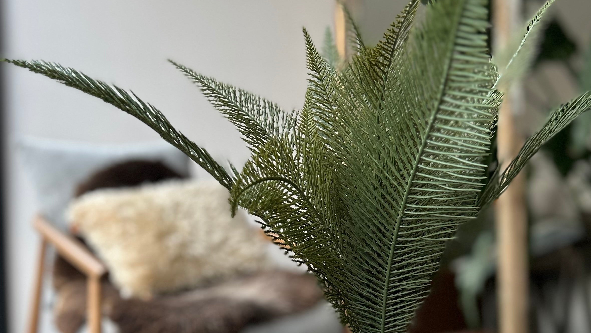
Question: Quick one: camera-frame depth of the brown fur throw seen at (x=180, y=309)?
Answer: 2.25 m

